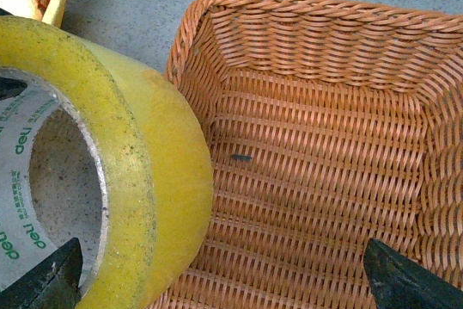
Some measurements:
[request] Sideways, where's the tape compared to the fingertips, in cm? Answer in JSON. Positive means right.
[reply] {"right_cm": -3.3}
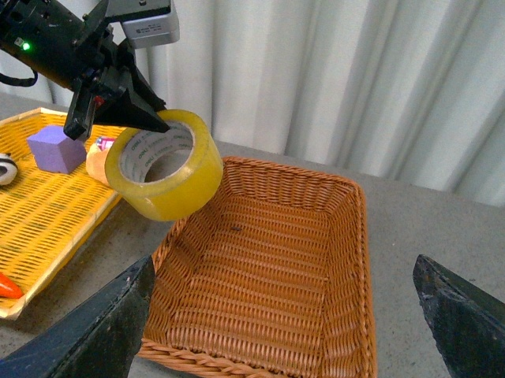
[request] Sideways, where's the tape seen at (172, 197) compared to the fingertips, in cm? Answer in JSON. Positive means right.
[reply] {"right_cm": -8.1}
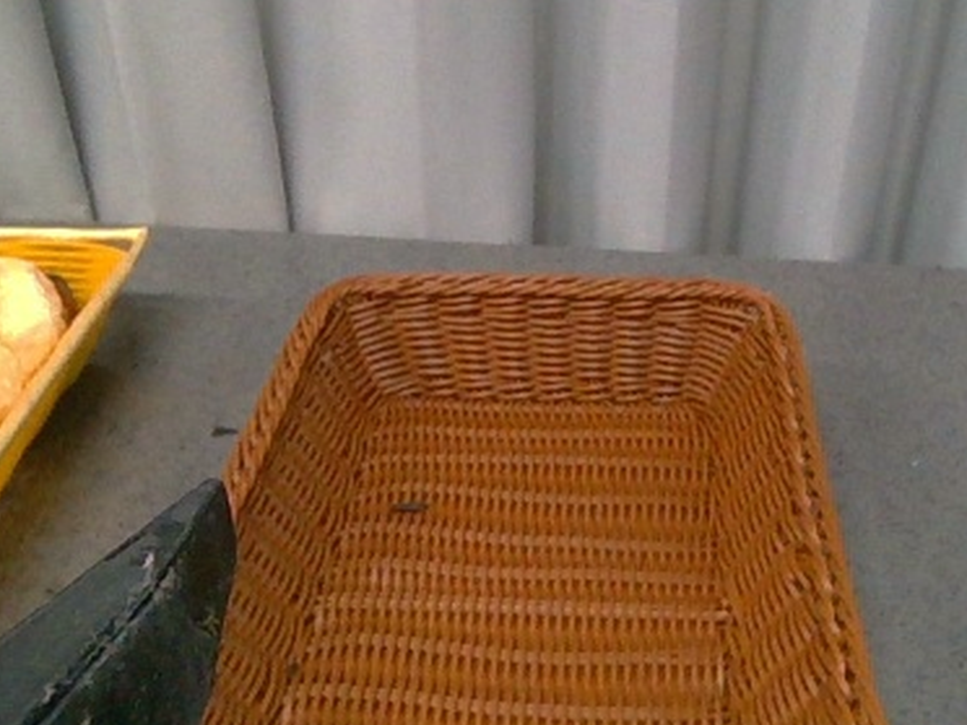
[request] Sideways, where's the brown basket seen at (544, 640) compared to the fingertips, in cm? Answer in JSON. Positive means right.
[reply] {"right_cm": -1.3}
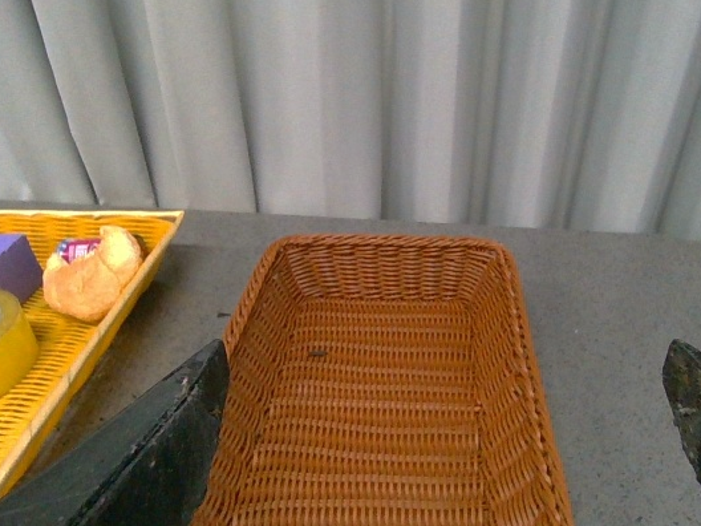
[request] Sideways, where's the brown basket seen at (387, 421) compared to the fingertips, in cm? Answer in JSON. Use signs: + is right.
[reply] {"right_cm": -1.3}
